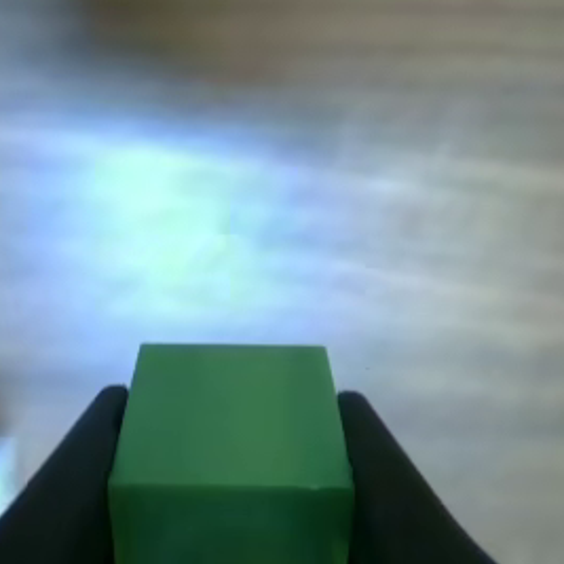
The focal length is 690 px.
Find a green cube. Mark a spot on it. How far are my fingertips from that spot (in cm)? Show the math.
Where the fingertips would meet: pixel (229, 429), depth ≈ 9.9 cm
Green cube: pixel (233, 472), depth ≈ 7.8 cm
Ahead = object depth − fingertip depth = 7.8 − 9.9 = -2.1 cm
Right of the fingertips ≈ 0.0 cm
Down from the fingertips ≈ -0.2 cm
Distance = √(ahead² + right² + down²) = √((-2.1)² + 0.0² + (-0.2)²) = 2.1 cm
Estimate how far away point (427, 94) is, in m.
0.18
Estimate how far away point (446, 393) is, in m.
0.21
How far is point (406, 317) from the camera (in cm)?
19.8
